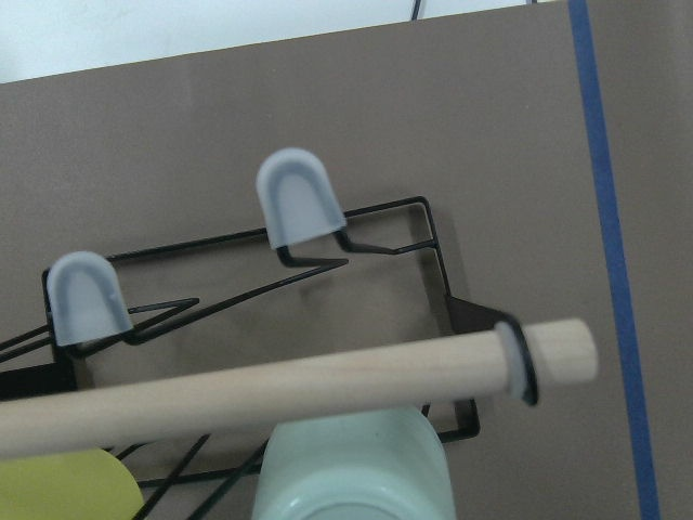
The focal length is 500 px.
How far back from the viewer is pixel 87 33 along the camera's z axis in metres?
0.430

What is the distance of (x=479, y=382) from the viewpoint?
107 mm

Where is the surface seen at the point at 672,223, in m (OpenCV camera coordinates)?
(0.181, -0.021, 0.277)

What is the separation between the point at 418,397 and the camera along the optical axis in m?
0.108

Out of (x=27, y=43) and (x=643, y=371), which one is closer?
(x=643, y=371)

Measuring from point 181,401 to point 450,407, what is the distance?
201 millimetres

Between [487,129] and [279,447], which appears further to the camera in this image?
[487,129]

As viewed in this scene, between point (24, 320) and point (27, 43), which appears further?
point (27, 43)

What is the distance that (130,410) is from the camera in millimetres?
113

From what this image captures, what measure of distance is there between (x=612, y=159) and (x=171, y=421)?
0.888 ft

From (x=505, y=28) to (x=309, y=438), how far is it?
0.255m

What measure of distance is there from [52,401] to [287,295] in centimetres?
18.2

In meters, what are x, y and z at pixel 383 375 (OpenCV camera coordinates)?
(0.008, 0.024, 0.108)

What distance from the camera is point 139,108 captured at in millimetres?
311

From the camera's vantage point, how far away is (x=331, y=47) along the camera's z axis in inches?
11.86

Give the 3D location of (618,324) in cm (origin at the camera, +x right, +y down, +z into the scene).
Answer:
(15.1, 3.4, 27.8)

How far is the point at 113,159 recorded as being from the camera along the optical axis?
311mm

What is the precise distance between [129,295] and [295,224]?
210mm

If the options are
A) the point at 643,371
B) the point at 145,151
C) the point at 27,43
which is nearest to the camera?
the point at 643,371

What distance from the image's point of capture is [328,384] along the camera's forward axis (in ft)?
0.358

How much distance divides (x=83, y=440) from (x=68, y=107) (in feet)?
0.887

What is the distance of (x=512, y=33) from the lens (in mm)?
291

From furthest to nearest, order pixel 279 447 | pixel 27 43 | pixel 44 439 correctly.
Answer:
pixel 27 43
pixel 279 447
pixel 44 439
